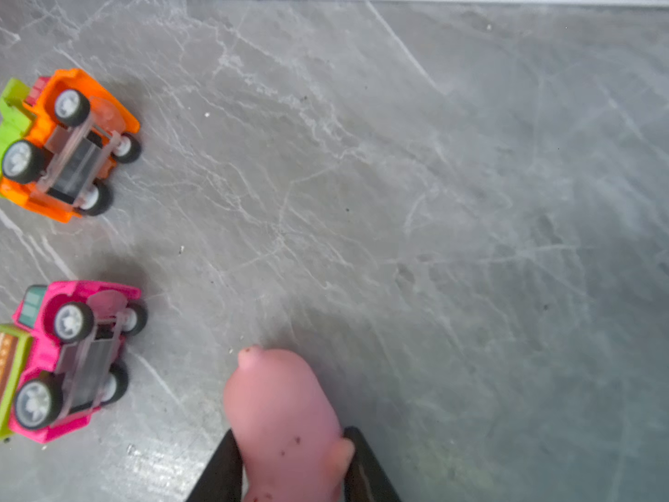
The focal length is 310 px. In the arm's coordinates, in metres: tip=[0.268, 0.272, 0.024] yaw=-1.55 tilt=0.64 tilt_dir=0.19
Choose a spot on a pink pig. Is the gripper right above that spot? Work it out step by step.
Pink pig: at (285, 430)
Going straight down, the gripper lands at: (288, 442)
Error right in the picture ~ 0.001 m
Error up in the picture ~ 0.008 m
Picture right, in the arm's axes = (cos(yaw), sin(yaw)) = (cos(-1.55), sin(-1.55)) = (0.021, -1.000)
Picture up, in the arm's axes = (-sin(yaw), cos(yaw)) = (1.000, 0.021)
Move = error right * picture right + error up * picture up = 0.001 * (0.021, -1.000) + 0.008 * (1.000, 0.021) = (0.008, -0.001) m
New position = tip + move = (0.268, 0.272) + (0.008, -0.001) = (0.276, 0.271) m
Length of the move = sqrt(0.008**2 + (-0.001)**2) = 0.008 m
Lined up (within 0.02 m)? 0.008 < 0.02, so yes
